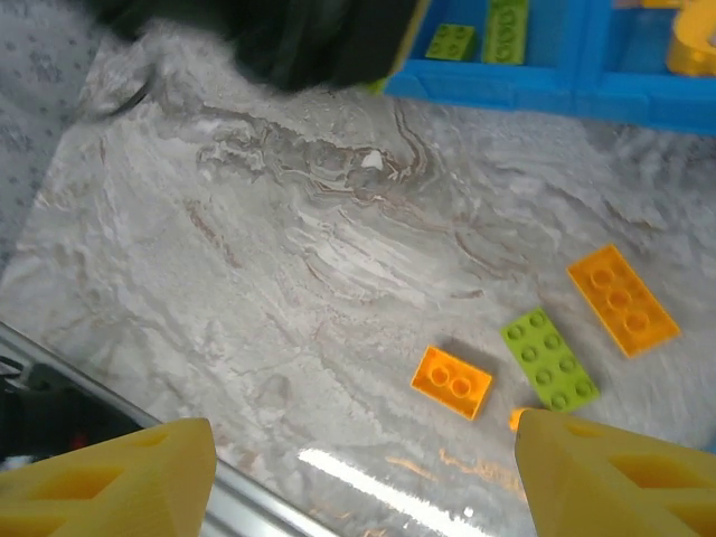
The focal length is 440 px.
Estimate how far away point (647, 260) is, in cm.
27.8
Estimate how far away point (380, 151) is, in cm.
38.7
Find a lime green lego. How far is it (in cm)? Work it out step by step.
Position in the image: (561, 380)
Edges: (519, 319), (577, 407)
Size in pixels = √((577 − 519)² + (407 − 319)²) = 105 px
Real size ≈ 6.2 cm
Depth = focal length × real size ÷ size in pixels = 440 × 6.2 ÷ 105 = 26.0 cm
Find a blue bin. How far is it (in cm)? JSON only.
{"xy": [595, 62], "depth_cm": 25.3}
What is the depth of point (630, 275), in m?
0.26
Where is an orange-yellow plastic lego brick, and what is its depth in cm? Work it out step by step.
Position in the image: (638, 321)
Edges: (591, 255), (654, 345)
Size in pixels = √((654 − 591)² + (345 − 255)²) = 110 px
Real size ≈ 6.2 cm
Depth = focal length × real size ÷ size in pixels = 440 × 6.2 ÷ 110 = 24.8 cm
